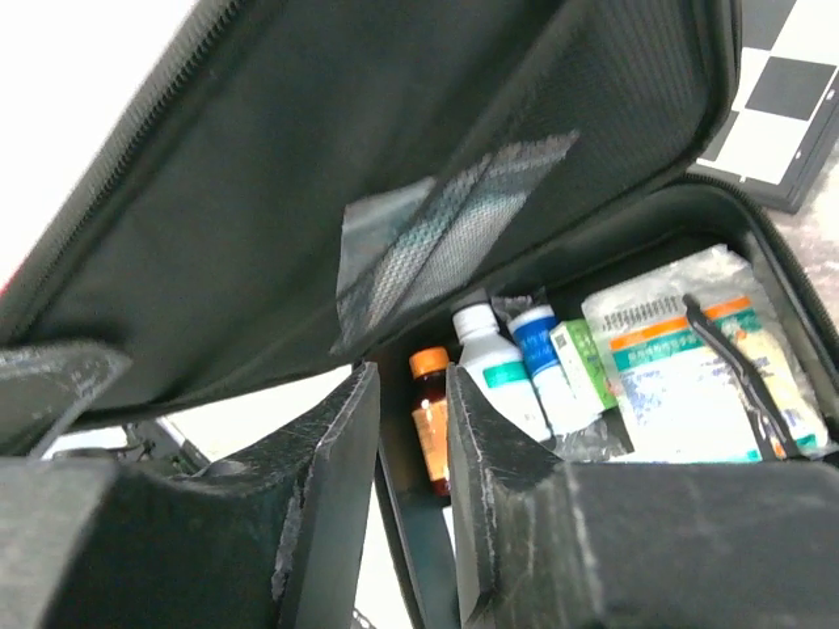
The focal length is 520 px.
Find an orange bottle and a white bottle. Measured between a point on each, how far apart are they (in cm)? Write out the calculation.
Orange bottle: at (429, 363), depth ≈ 36.7 cm
White bottle: at (490, 359), depth ≈ 34.2 cm
Gap across the image ≈ 4.1 cm
Depth gap = 36.7 − 34.2 = 2.5 cm
Distance = √(gap across the image² + depth gap²) = √(4.1² + 2.5²) = 4.8 cm
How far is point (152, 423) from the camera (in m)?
0.578
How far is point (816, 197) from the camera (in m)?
0.300
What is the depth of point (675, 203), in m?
0.282
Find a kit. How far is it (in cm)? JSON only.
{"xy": [321, 171], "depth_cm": 13.6}
